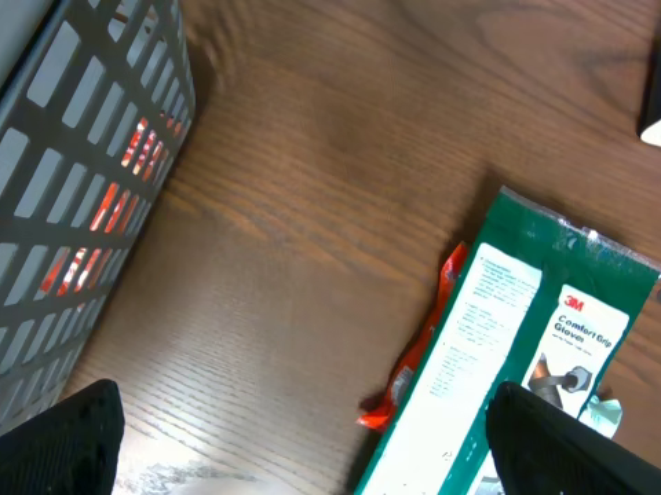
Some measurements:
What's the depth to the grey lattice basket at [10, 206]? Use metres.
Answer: Its depth is about 0.141 metres.
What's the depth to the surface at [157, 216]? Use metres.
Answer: Its depth is about 0.359 metres.
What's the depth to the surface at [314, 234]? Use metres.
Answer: Its depth is about 0.373 metres.
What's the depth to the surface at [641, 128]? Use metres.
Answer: Its depth is about 0.408 metres.
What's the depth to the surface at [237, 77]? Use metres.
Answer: Its depth is about 0.372 metres.
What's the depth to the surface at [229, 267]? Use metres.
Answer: Its depth is about 0.363 metres.
